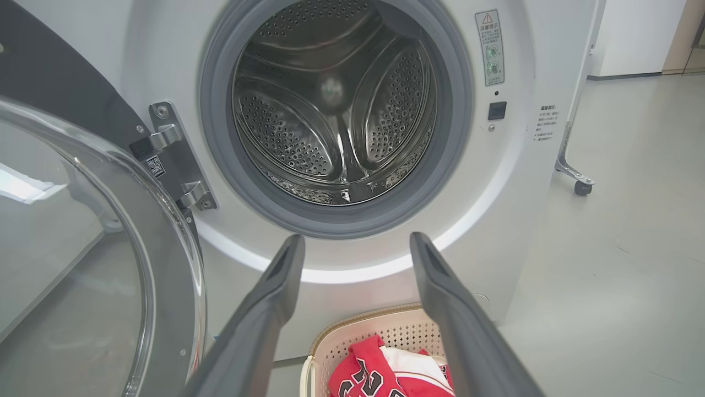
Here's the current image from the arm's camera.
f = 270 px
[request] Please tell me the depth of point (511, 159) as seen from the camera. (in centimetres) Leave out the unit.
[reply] 34.8
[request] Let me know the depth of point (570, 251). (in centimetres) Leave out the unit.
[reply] 69.8
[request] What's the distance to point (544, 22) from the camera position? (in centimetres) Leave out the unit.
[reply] 26.5
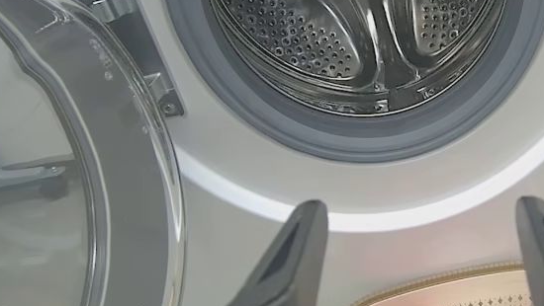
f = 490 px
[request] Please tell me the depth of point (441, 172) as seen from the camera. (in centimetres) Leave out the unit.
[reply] 46.2
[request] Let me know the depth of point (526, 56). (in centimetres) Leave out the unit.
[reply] 38.7
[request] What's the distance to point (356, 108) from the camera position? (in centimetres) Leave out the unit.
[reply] 47.9
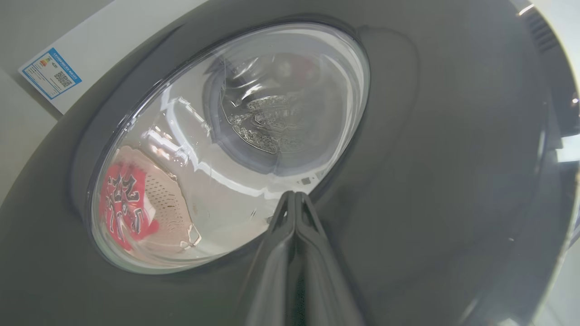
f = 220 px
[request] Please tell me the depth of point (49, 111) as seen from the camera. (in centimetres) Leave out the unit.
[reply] 37.8
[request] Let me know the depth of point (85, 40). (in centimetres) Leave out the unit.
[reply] 31.8
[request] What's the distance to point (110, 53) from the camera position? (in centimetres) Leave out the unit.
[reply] 33.2
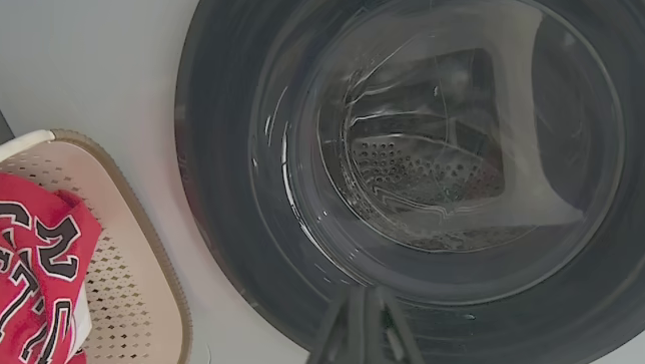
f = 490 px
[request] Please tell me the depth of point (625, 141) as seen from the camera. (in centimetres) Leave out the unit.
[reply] 38.7
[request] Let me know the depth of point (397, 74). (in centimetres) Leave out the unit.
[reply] 42.9
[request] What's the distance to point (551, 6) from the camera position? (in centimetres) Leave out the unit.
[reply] 36.6
